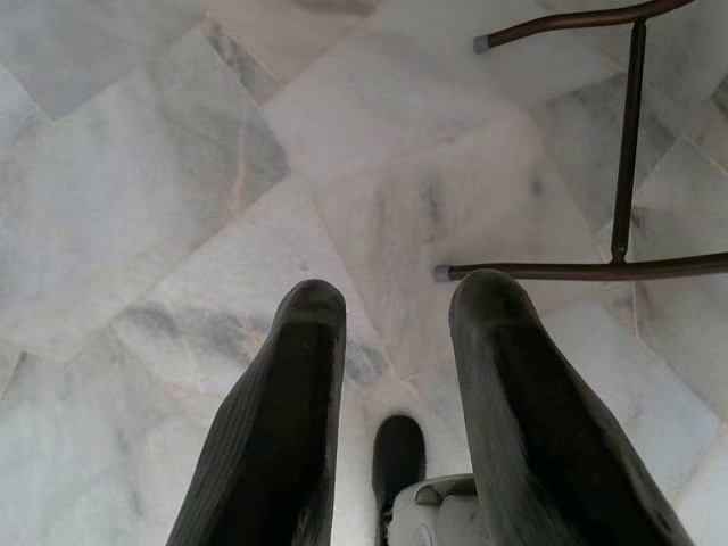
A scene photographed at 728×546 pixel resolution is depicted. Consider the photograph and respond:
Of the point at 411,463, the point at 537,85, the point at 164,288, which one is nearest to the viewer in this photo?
the point at 411,463

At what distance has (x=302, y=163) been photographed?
714 mm

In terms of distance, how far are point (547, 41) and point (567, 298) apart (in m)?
0.457

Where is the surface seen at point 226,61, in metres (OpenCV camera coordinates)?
(-0.239, -0.356, 0.776)

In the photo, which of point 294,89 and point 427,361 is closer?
point 427,361

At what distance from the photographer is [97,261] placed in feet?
2.231

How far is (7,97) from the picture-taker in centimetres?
78.9

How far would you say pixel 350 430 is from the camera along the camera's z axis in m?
0.623

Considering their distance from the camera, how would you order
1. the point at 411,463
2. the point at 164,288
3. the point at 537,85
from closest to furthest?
the point at 411,463
the point at 164,288
the point at 537,85

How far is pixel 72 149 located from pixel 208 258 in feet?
0.996

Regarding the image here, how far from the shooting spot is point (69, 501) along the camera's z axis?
602 millimetres

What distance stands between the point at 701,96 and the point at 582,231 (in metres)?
0.358

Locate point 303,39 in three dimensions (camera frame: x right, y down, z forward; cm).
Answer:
(-11.1, -39.7, 78.1)

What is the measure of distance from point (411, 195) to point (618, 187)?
278 millimetres

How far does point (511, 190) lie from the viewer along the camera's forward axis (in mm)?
706

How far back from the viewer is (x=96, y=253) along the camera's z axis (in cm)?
68.3

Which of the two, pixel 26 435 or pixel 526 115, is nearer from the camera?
pixel 26 435

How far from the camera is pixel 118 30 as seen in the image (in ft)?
2.695

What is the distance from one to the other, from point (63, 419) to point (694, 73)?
1.138m

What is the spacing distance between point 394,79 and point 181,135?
354 millimetres

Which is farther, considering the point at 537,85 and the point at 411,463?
the point at 537,85

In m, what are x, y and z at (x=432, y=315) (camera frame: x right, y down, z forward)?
(0.091, 0.061, 0.659)

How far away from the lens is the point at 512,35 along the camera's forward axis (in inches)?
29.33
